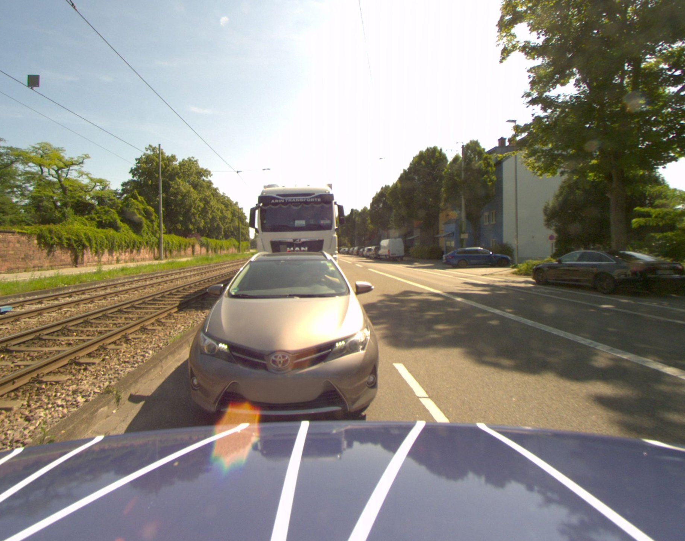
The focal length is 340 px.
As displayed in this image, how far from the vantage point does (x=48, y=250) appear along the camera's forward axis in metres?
17.3

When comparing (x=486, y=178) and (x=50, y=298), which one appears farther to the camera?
(x=486, y=178)

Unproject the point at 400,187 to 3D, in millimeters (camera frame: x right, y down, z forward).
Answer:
(7008, -10639, 44067)

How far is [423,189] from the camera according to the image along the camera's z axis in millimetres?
39969

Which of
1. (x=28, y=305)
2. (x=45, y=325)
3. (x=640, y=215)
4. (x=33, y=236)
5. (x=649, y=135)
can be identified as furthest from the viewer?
(x=640, y=215)

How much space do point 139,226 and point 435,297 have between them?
2732 cm

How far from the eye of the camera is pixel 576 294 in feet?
42.1

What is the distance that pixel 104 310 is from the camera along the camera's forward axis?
8615 millimetres

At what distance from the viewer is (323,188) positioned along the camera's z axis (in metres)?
12.1

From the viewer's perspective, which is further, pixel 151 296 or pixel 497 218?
pixel 497 218

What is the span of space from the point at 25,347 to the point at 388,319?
6773 millimetres

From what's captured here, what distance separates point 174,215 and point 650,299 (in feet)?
162

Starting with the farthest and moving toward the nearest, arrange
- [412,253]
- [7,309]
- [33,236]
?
[412,253], [33,236], [7,309]

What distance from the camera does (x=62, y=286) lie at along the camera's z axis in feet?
37.2

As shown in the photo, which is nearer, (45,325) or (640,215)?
(45,325)

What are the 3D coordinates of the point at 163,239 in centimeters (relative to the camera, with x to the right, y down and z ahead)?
(-1807, -305, 3244)

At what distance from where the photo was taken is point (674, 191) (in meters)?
17.5

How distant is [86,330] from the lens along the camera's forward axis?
6.63 m

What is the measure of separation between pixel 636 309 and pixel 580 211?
41.8 feet

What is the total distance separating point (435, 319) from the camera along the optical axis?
7.87m

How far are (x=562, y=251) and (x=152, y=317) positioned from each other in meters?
24.1

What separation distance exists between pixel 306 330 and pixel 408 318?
5149mm

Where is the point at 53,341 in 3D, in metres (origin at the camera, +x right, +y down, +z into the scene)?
(-5.35, 1.32, 5.85)
